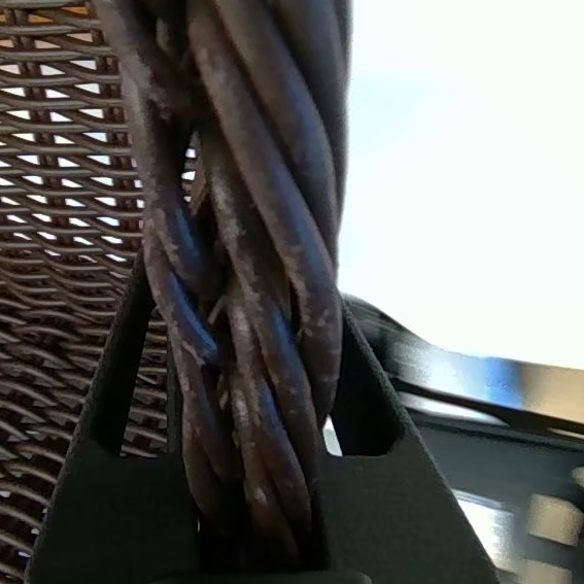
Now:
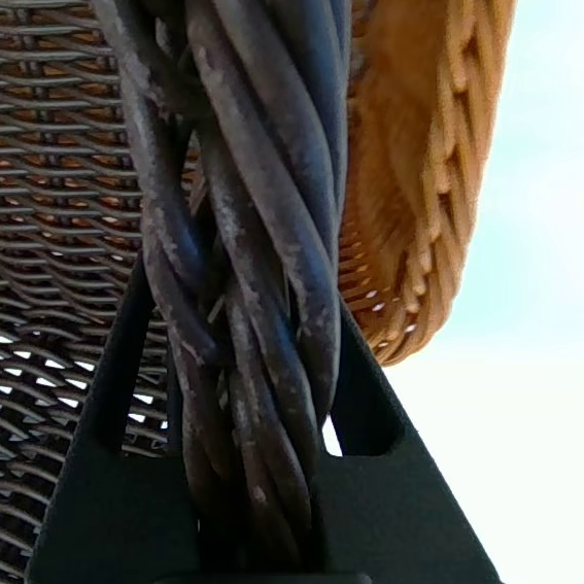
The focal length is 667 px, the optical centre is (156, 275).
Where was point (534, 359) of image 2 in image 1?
[423, 129]
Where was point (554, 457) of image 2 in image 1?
[459, 230]
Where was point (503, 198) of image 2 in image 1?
out of view
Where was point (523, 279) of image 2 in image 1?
[400, 48]
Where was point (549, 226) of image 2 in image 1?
out of view
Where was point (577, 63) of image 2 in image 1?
out of view
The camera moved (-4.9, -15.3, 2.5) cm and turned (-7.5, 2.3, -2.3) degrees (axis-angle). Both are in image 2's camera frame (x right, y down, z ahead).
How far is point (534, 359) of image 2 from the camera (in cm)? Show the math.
In image 1: (423, 129)
Lens distortion: small
Without the rotation = (423, 129) rotated by (7.5, -2.3, 2.3) degrees = (409, 48)
Shift in y = 48 - 359 = -311 px
Pixels from centre = 48 - 275 = -227 px
Depth = (focal length × move down - pixels from centre × move ahead) / shift = (667 × (-15.3) - (-227) × 2.5) / (-311) = (-10205.1 - (-567.5)) / (-311) = -9637.6 / (-311) = 31.0 cm
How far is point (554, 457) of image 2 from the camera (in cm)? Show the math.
In image 1: (459, 230)
Lens distortion: small
Without the rotation = (459, 230) rotated by (7.5, -2.3, 2.3) degrees = (435, 154)
Shift in y = 154 - 457 = -303 px
Pixels from centre = 154 - 275 = -121 px
Depth = (focal length × move down - pixels from centre × move ahead) / shift = (667 × (-15.3) - (-121) × 2.5) / (-303) = (-10205.1 - (-302.5)) / (-303) = -9902.6 / (-303) = 32.7 cm
